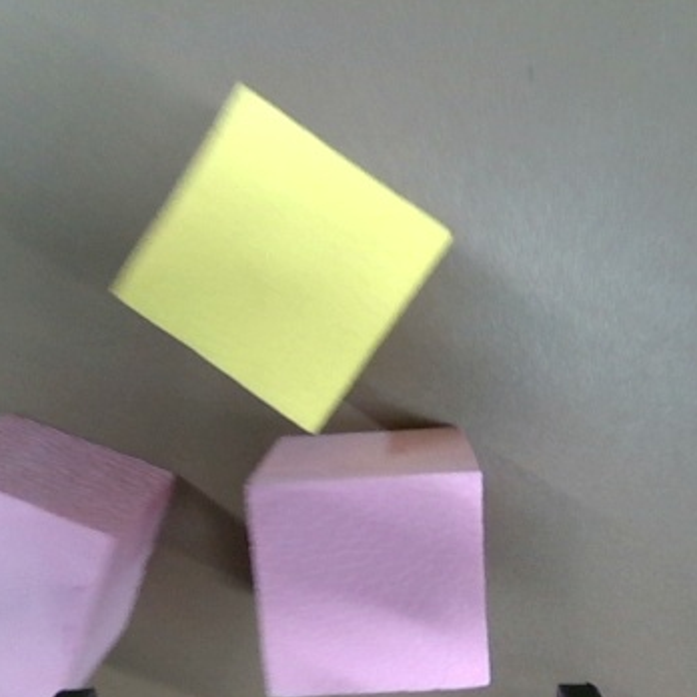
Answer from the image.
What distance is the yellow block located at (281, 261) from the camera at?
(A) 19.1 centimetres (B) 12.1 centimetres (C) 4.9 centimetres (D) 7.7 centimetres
A
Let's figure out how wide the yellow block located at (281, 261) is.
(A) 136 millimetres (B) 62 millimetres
B
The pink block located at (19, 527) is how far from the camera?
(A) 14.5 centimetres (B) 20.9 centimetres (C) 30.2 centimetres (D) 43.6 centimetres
B
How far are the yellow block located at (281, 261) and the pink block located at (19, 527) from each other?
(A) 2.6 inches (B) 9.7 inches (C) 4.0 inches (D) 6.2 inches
C
